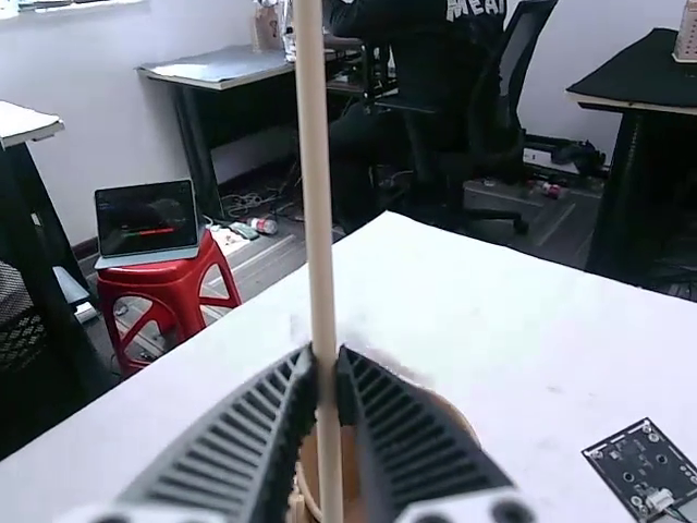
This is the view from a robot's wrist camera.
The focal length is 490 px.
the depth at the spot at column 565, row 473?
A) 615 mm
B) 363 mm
B)
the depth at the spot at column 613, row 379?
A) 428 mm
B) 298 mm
A)
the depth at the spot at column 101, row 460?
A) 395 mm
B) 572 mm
A)
